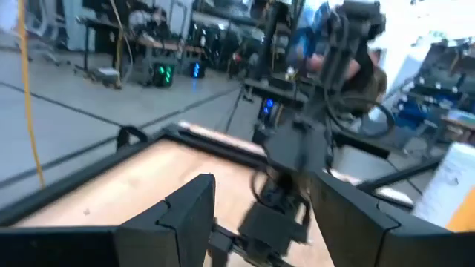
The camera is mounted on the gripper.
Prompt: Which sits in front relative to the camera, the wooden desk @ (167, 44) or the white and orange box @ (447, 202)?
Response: The white and orange box

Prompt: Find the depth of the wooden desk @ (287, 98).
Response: 111.5 cm

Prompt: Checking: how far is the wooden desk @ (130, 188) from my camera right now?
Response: 41.0 cm

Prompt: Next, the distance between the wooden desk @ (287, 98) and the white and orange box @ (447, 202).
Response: 75.1 cm

